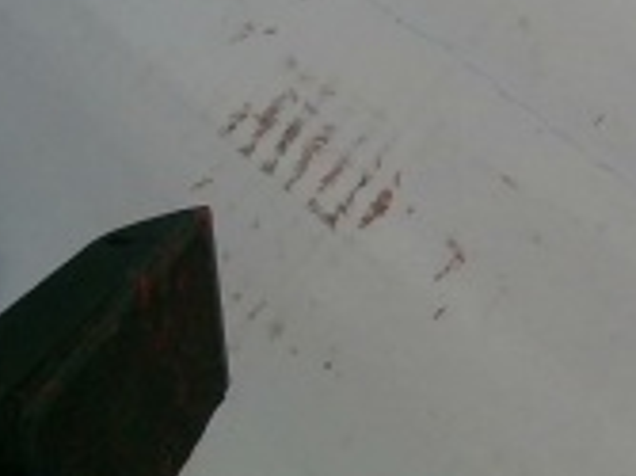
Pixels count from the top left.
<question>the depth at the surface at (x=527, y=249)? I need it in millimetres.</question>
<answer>I'd say 267 mm.</answer>
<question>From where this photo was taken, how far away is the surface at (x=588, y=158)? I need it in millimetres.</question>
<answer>About 269 mm from the camera.</answer>
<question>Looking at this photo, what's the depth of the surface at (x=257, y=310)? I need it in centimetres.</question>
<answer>28.7 cm from the camera.</answer>
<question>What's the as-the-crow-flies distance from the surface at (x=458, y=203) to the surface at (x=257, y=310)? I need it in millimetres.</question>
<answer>It's about 76 mm.</answer>
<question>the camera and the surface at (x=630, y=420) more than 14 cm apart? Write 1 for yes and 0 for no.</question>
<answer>1</answer>
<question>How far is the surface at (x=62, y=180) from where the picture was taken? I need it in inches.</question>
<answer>The camera is 12.6 in from the surface at (x=62, y=180).</answer>
